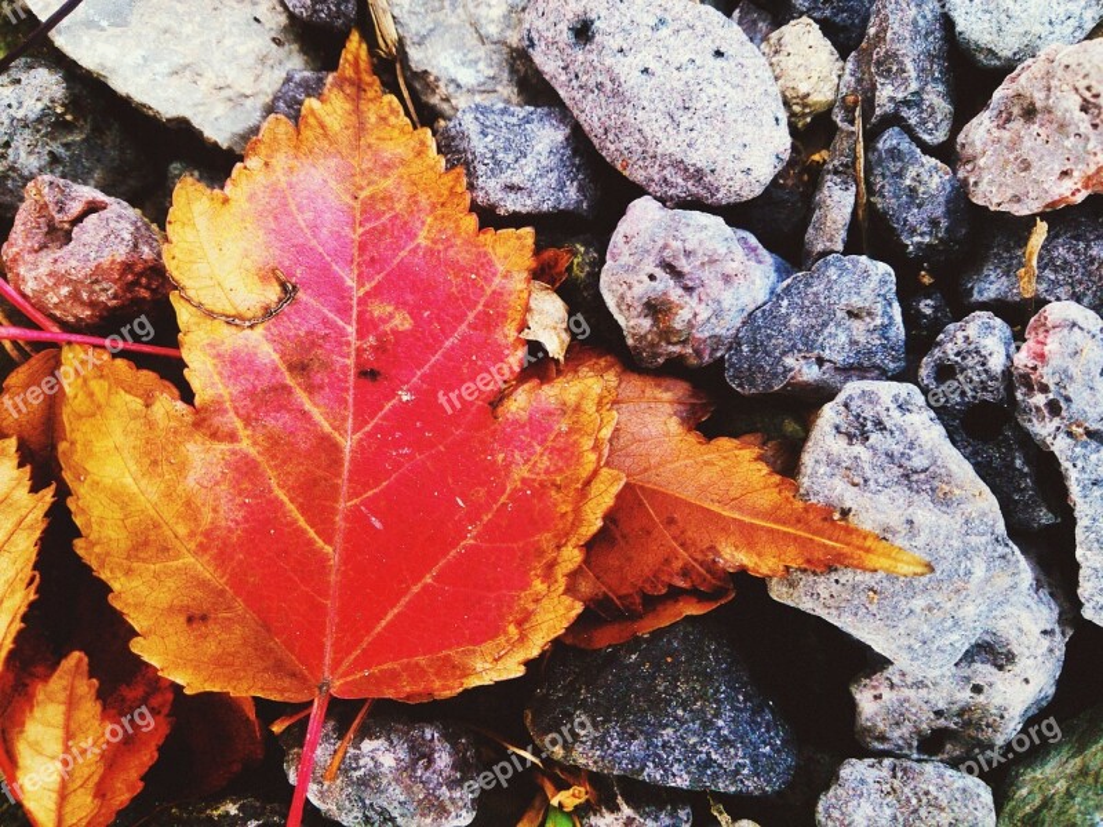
> what is distance of the orange autumn leaf at <703, 506> to the camera
132 mm.
> Estimate the gray stone at <910, 514>'s real width, not how big it looks in the image.
26 mm.
> How much distance separates the camera from the gray stone at <910, 514>?
132 mm.
